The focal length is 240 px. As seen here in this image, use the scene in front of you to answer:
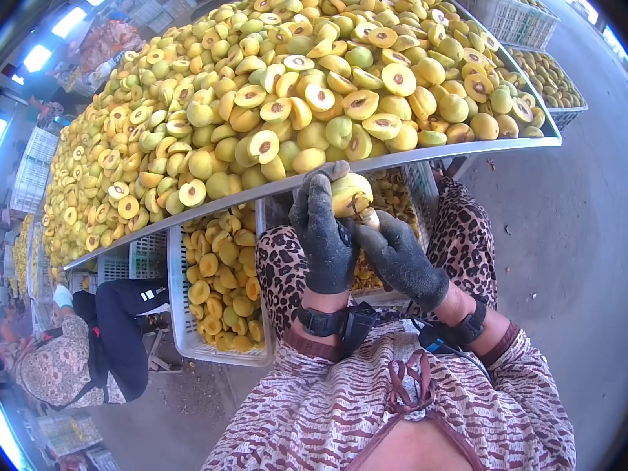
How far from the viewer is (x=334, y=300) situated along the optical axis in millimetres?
295

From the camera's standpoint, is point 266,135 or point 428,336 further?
point 266,135

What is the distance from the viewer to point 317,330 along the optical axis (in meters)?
0.293

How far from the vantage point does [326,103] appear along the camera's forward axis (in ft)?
1.292

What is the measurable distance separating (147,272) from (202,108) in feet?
2.466

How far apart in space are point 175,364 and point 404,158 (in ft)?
4.013

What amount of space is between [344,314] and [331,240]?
105 millimetres

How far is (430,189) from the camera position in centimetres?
54.7

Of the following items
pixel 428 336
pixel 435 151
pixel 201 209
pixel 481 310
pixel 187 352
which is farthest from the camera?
pixel 187 352

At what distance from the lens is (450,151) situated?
14.57 inches

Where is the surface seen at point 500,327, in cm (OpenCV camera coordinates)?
(24.0, 11.5, 22.2)

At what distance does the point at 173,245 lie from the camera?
0.700 m

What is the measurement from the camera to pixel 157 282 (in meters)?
0.789

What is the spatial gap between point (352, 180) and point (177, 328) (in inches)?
28.18

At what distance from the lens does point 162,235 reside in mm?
944

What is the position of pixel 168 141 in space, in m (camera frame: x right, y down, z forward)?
(-0.346, -0.228, 0.467)

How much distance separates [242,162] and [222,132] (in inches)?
3.85

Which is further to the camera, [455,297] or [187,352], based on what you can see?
[187,352]

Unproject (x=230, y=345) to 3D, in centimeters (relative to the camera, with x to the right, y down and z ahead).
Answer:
(-26.0, 34.0, 66.0)

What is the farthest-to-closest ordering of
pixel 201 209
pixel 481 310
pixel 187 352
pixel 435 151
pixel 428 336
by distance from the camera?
pixel 187 352, pixel 201 209, pixel 435 151, pixel 428 336, pixel 481 310

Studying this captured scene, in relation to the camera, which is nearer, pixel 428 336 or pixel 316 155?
pixel 428 336

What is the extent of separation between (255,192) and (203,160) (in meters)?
0.135

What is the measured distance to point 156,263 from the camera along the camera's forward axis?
0.926 metres
